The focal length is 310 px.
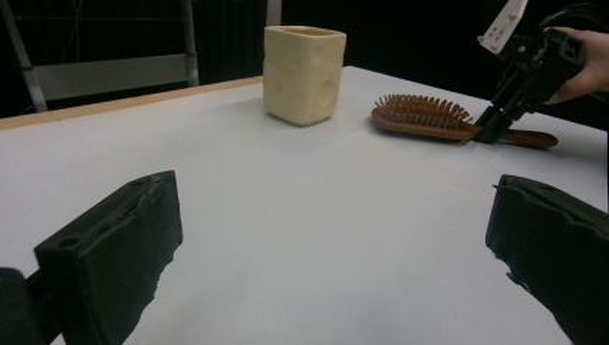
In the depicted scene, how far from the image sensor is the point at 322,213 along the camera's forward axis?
252 millimetres

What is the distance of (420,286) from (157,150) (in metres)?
0.27

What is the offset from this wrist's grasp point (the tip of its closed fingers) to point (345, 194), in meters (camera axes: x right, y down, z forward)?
(0.027, 0.012, 0.164)

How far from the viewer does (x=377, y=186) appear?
29.5 centimetres

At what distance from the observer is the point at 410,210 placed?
26.7 centimetres

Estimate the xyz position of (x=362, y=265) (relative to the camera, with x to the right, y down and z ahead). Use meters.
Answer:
(0.039, 0.062, 0.208)

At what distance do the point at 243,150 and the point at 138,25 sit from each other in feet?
6.15

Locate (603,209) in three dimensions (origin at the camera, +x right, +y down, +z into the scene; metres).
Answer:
(0.287, 0.035, 0.297)

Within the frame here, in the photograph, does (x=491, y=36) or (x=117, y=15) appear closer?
(x=491, y=36)

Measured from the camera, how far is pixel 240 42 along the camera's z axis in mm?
2437

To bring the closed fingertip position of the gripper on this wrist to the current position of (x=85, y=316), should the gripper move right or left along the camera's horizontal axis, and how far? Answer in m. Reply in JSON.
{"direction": "left", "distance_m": 0.049}

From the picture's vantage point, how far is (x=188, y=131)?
362 mm

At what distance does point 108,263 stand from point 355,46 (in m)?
1.47

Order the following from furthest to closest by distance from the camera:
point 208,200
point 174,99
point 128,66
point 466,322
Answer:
point 128,66, point 174,99, point 208,200, point 466,322

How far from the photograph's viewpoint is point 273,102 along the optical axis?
40.7 cm

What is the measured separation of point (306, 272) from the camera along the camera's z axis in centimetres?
19.8

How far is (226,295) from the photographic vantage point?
0.18m

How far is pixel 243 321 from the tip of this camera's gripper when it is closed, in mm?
98

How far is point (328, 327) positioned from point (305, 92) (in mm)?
274

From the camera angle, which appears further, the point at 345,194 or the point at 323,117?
the point at 323,117

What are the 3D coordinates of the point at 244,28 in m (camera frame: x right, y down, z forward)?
(-0.460, -1.116, 2.395)

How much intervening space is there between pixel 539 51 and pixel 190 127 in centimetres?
40.3

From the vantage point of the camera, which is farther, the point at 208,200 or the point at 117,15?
the point at 117,15

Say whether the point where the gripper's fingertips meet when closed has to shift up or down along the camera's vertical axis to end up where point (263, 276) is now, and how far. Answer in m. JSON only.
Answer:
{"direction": "down", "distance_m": 0.057}

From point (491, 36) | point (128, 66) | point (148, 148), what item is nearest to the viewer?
point (148, 148)

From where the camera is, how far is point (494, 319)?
180mm

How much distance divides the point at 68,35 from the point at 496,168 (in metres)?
2.00
